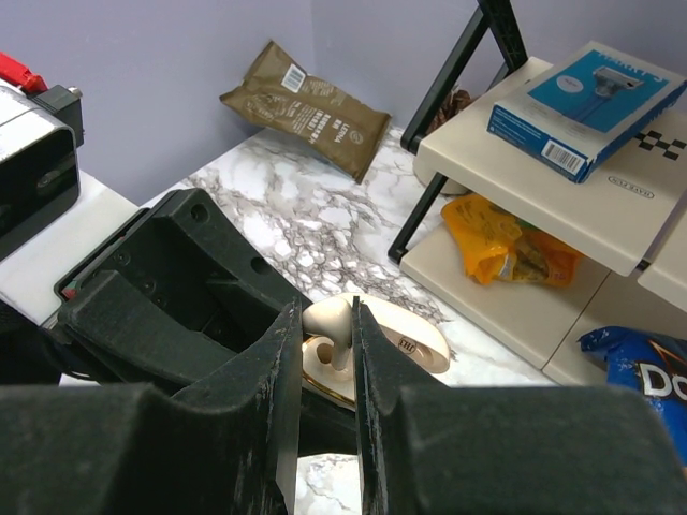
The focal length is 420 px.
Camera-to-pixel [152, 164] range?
The depth is 727 mm.
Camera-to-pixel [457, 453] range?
The depth is 33 mm.
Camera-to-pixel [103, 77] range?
The depth is 592 mm.
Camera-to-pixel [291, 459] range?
The depth is 121 mm.
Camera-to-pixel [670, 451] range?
The depth is 31 mm.
